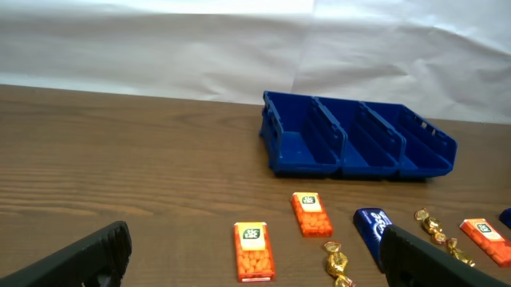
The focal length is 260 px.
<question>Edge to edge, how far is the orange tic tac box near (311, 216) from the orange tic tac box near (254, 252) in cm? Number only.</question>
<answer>5</answer>
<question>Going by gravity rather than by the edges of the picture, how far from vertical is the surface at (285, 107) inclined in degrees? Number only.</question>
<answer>4</answer>
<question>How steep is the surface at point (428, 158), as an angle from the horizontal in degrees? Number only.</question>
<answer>89</answer>
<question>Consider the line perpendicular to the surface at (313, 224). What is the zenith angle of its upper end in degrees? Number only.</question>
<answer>8</answer>
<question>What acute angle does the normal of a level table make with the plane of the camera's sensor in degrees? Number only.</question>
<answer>32</answer>
